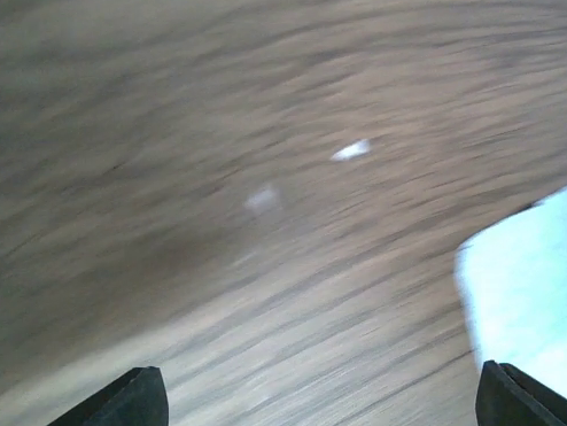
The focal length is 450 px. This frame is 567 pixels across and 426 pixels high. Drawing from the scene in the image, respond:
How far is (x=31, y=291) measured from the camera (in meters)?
0.118

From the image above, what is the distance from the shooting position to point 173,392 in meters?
0.133

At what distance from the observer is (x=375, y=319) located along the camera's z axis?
0.527 ft

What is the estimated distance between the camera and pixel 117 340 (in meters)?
0.127

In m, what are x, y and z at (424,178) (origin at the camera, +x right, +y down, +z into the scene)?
(0.054, -0.013, 0.168)

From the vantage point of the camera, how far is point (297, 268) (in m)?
0.148

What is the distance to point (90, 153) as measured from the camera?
123 mm

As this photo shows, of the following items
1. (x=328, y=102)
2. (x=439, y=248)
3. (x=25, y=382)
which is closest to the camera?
(x=25, y=382)

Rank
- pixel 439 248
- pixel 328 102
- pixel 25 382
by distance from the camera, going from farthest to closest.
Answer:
1. pixel 439 248
2. pixel 328 102
3. pixel 25 382

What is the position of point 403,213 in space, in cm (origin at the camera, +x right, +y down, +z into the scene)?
(4.5, 0.0, 16.4)

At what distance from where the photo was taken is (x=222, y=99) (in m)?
0.137

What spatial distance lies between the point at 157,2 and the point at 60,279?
7.9 cm

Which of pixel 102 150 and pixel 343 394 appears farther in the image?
pixel 343 394

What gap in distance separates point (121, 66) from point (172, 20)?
2.0 cm

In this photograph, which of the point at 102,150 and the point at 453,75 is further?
the point at 453,75

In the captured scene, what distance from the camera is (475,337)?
181 mm

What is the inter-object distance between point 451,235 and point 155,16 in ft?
0.422

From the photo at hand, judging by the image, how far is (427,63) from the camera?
168mm

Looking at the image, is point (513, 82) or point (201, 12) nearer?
point (201, 12)

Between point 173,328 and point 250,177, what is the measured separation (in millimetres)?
50

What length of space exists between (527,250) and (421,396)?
8.1 centimetres

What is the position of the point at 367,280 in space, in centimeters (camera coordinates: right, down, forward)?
(3.0, 2.4, 15.9)
